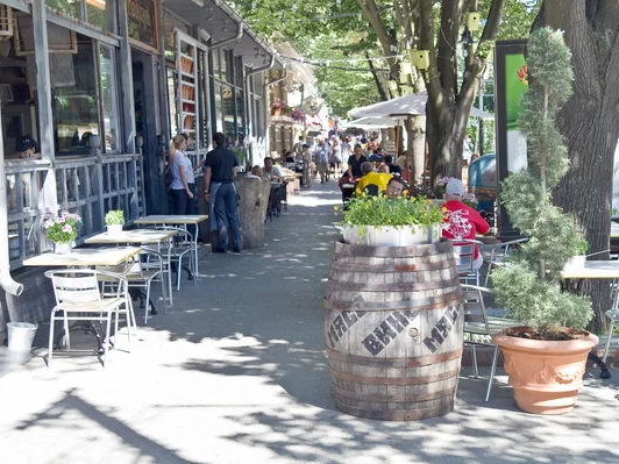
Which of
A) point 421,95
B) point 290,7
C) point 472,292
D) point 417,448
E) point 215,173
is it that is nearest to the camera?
point 417,448

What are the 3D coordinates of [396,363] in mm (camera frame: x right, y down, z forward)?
(509, 771, 5539)

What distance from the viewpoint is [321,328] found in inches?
336

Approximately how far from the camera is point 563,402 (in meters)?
5.81

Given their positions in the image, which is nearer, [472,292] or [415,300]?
[415,300]

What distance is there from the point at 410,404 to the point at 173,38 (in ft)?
38.2

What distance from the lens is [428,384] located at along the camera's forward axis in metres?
5.63

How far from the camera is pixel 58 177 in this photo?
32.5ft

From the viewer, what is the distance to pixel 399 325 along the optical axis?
550 centimetres

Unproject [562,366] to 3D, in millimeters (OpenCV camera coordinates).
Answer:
(1532, 817, 5730)

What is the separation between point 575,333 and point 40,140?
5.87 m

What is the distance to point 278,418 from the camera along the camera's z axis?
19.1 ft

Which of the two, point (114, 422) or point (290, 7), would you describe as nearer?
point (114, 422)

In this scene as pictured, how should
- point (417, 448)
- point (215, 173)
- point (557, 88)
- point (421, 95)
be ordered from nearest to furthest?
1. point (417, 448)
2. point (557, 88)
3. point (215, 173)
4. point (421, 95)

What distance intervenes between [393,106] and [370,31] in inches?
425

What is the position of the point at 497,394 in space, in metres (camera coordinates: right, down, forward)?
(1.25, 1.09, 6.31)

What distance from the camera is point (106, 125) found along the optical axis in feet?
40.0

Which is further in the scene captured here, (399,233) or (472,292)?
(472,292)

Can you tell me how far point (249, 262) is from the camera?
13.4 meters

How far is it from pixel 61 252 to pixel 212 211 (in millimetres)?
6001

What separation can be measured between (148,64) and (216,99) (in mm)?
6143

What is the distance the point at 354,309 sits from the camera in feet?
18.3

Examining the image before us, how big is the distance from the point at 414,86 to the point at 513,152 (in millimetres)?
12242
